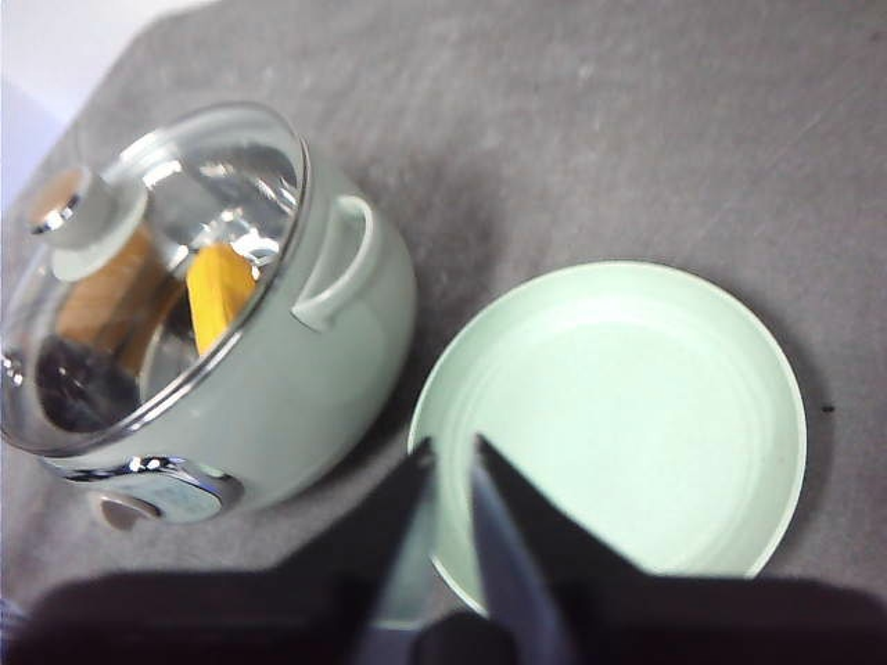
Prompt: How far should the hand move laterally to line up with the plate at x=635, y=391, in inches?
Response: right: 3.8 inches

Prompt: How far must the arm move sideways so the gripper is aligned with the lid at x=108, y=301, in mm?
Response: left: 230 millimetres

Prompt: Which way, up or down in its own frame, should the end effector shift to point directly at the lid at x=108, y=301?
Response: down

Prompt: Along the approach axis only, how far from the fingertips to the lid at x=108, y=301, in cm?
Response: 28.4 centimetres

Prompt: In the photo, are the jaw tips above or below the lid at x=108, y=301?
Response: below

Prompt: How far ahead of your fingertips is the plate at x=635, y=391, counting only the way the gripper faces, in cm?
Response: 18.2 centimetres

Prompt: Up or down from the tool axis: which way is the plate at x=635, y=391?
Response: down

